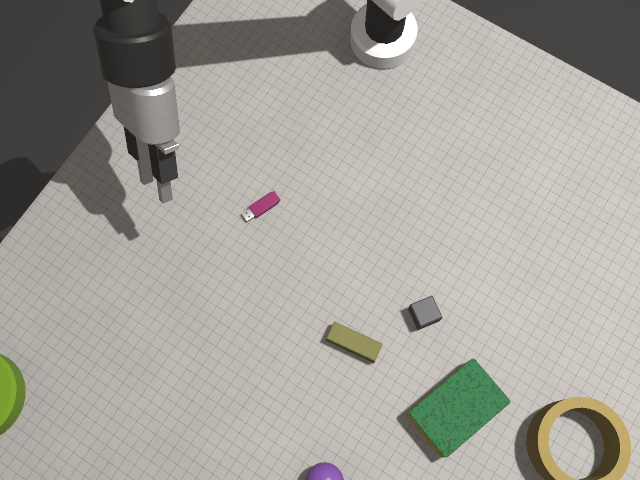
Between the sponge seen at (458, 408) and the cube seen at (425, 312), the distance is 113 mm.
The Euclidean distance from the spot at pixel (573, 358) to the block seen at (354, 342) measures 257 mm.
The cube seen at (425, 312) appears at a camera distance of 860 mm.
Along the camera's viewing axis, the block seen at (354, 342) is 859 mm out.
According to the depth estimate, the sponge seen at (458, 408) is 825 mm from the camera.
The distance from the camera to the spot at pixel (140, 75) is 682 mm.
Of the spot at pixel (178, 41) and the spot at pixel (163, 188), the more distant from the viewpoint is the spot at pixel (178, 41).
